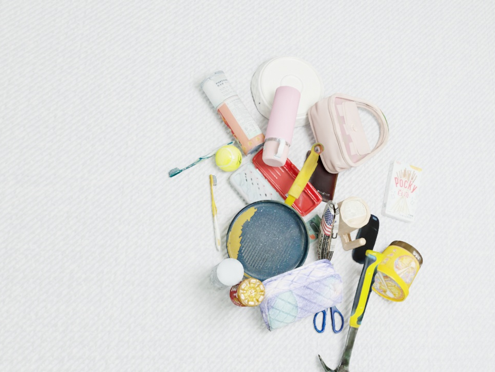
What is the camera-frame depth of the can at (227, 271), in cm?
105.5
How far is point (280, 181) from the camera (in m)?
1.155
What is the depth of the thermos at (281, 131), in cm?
115.3
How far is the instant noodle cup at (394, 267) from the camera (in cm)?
117.8
